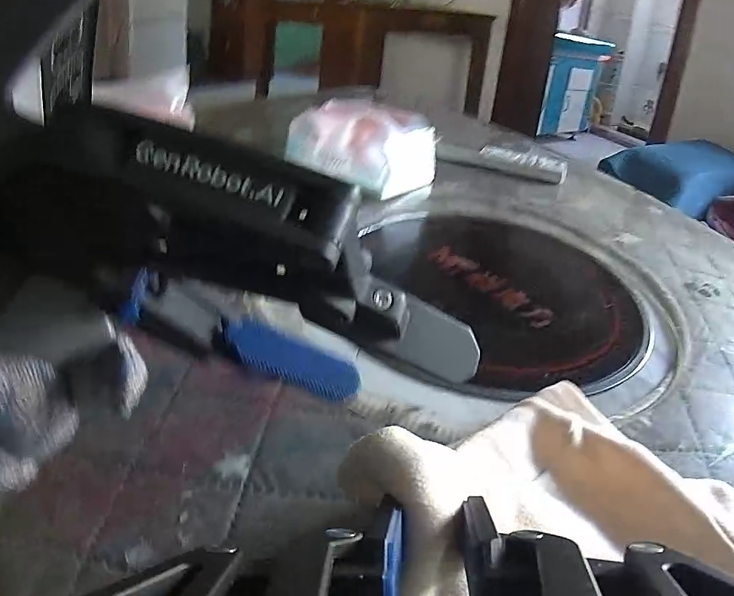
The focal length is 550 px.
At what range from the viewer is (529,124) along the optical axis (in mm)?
2616

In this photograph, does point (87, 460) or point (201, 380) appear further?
point (201, 380)

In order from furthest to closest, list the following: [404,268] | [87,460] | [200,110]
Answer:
[200,110] > [404,268] > [87,460]

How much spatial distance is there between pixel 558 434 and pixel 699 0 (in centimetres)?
214.7

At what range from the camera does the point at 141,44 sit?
12.386ft

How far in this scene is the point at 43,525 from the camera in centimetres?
20.3

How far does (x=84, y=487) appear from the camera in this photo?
22.3cm

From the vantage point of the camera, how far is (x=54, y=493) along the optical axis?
21.9 centimetres

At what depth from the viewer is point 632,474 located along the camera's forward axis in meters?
0.209

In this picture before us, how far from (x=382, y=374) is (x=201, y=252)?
18.2 centimetres

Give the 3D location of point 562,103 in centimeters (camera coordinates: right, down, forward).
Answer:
(117.7, -125.5, 315.7)

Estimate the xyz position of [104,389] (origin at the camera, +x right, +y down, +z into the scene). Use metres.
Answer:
(-0.086, 0.027, 0.164)

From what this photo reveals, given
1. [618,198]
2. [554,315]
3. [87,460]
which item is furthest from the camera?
[618,198]

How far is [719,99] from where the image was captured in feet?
5.438

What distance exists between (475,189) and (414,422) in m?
0.341

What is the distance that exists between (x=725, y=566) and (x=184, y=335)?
23.4 cm

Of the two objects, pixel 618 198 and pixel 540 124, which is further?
pixel 540 124

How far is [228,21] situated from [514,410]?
16.296ft

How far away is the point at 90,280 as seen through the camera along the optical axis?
0.493ft

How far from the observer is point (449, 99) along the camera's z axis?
2665 millimetres

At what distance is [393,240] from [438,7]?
7.618 feet

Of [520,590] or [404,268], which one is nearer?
[520,590]

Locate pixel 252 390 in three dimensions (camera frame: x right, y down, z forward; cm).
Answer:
(-6.1, 4.7, 28.4)
